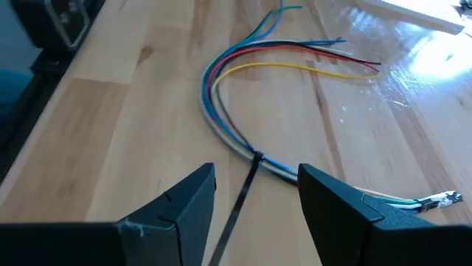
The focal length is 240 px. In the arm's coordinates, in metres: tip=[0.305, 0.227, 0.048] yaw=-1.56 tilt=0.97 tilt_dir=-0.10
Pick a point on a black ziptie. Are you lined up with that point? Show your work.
Black ziptie: pixel (240, 196)
Where the gripper would land, going straight down: (237, 214)
Error right in the picture ≈ 0.002 m
Error up in the picture ≈ 0.012 m
Picture right, in the arm's axes = (cos(yaw), sin(yaw)) = (cos(-1.56), sin(-1.56)) = (0.011, -1.000)
Picture up, in the arm's axes = (-sin(yaw), cos(yaw)) = (1.000, 0.011)
Move = error right · picture right + error up · picture up = 0.002 · (0.011, -1.000) + 0.012 · (1.000, 0.011) = (0.012, -0.002) m
New position = tip + move = (0.305, 0.227) + (0.012, -0.002) = (0.317, 0.225) m
Length of the move = √(0.012² + (-0.002)²) = 0.012 m
Lined up (within 0.02 m)? 0.012 < 0.02, so yes
